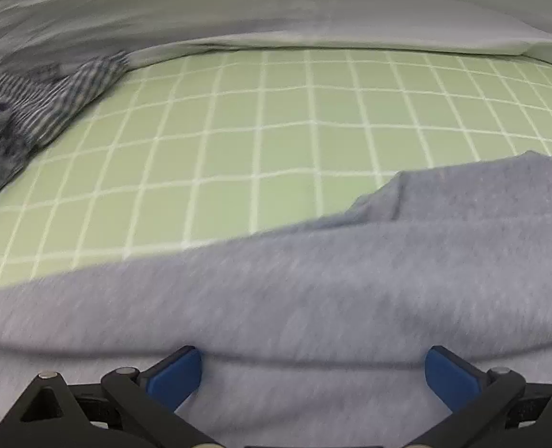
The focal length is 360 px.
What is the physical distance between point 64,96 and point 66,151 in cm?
5.3

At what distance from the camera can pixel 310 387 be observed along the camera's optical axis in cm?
12.6

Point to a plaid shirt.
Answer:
[22, 119]

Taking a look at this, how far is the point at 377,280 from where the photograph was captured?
140 mm

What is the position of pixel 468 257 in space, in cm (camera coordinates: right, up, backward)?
(9.0, -1.4, -14.8)

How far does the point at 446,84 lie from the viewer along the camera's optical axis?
0.256 metres

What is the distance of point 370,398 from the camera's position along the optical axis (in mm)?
121

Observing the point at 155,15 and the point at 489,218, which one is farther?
the point at 155,15

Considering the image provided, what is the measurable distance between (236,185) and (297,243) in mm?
68

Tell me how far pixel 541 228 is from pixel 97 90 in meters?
0.357

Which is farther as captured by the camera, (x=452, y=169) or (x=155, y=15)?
(x=155, y=15)

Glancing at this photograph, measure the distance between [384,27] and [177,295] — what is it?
0.980 ft

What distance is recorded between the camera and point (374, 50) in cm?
29.0

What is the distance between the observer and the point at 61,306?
145 mm

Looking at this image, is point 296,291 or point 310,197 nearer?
point 296,291

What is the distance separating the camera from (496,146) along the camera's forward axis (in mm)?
214

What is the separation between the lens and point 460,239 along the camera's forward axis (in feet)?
0.505

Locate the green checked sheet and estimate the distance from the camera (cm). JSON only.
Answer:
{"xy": [294, 128], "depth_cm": 23.2}

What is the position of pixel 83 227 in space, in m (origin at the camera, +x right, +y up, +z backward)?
(-0.125, 0.000, -0.205)
